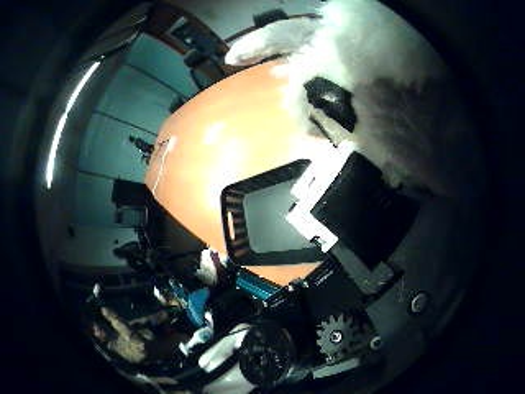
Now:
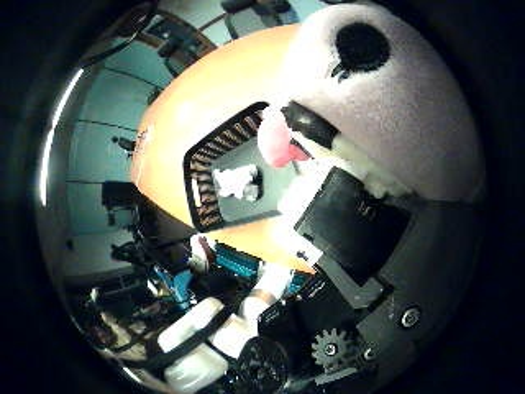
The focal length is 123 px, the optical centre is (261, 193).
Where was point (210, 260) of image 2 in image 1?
[220, 274]
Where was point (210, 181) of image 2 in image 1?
[242, 212]
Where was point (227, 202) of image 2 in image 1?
[257, 234]
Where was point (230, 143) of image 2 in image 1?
[266, 182]
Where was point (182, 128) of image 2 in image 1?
[211, 150]
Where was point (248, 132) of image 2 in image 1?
[286, 176]
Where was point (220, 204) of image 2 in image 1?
[250, 235]
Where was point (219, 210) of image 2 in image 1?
[248, 241]
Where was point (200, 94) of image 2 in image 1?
[231, 118]
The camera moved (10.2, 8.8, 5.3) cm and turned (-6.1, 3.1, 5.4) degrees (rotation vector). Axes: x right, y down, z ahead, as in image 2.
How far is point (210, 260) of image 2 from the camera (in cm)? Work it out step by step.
In image 1: (220, 274)
Lens distortion: too large to triangulate
Estimated depth ≈ 112.6 cm
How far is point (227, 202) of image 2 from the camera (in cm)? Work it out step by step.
In image 1: (257, 234)
Lens distortion: small
Corrected for the turn = (257, 234) rotated by (6.1, -3.1, -5.4) degrees = (254, 220)
Shift in x = 254 - 227 = 27 px
Pixels from centre = 254 - 261 = -7 px
Depth = (focal length · move right - pixels from centre · move ahead) / shift = (123 · 10.2 - (-7) · 5.3) / 27 = (1254.6 - (-37.1)) / 27 = 1291.7 / 27 = 47.8 cm
